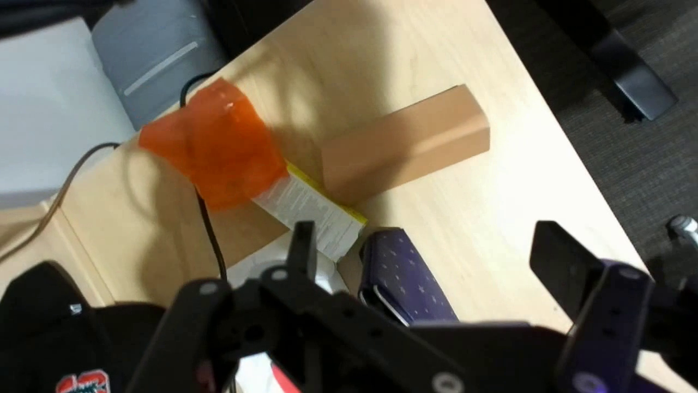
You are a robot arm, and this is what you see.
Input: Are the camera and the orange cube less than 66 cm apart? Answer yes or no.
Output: can't see any orange cube
